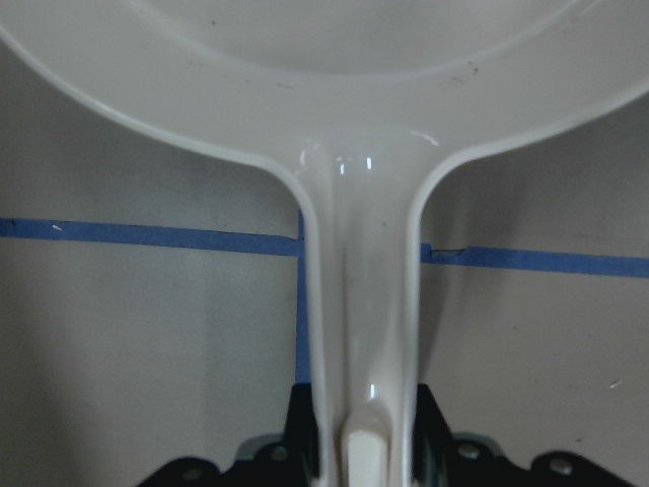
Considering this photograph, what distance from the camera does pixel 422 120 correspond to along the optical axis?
0.152 m

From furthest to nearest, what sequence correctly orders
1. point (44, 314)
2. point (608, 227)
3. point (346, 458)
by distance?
point (44, 314), point (608, 227), point (346, 458)

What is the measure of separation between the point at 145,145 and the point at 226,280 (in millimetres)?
71

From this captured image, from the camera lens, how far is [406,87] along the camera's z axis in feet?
0.544

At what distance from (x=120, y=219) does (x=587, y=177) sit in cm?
20.2

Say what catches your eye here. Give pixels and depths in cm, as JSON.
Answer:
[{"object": "handle", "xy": [360, 303], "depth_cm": 15.2}]

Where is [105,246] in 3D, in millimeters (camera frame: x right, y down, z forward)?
(-103, 0, 220)

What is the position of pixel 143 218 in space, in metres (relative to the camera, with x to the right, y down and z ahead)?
(-0.082, -0.012, 0.213)

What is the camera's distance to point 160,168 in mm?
201

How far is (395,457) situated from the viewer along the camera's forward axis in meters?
0.152

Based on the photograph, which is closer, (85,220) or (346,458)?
(346,458)

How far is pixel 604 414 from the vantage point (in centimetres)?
24.7

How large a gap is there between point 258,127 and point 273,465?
94mm

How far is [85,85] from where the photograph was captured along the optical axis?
0.121 meters

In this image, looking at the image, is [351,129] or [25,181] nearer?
[351,129]

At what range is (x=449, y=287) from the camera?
218 mm

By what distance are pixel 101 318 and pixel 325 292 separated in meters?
0.146

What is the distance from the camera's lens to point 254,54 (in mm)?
167
